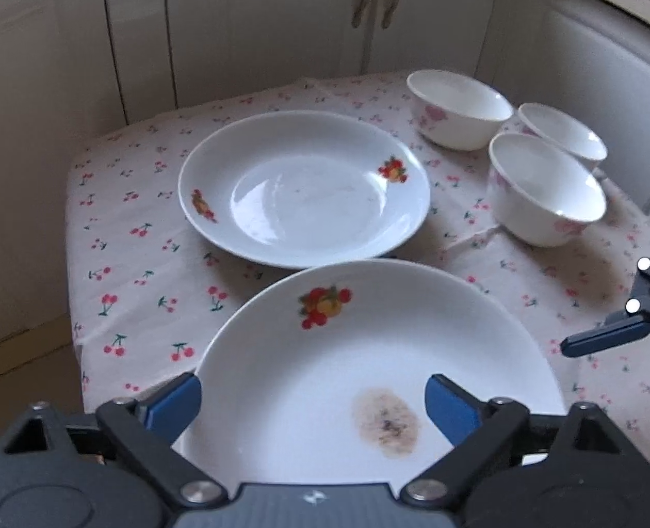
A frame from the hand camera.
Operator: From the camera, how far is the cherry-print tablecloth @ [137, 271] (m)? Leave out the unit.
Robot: 0.237
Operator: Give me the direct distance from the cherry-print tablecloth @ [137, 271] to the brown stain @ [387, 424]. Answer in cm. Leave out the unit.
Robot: 18.5
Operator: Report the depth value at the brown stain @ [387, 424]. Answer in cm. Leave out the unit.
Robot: 18.1
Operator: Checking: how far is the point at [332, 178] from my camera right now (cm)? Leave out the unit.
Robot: 30.9
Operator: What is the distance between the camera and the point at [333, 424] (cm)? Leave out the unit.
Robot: 17.9
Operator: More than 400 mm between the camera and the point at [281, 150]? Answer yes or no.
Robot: No.
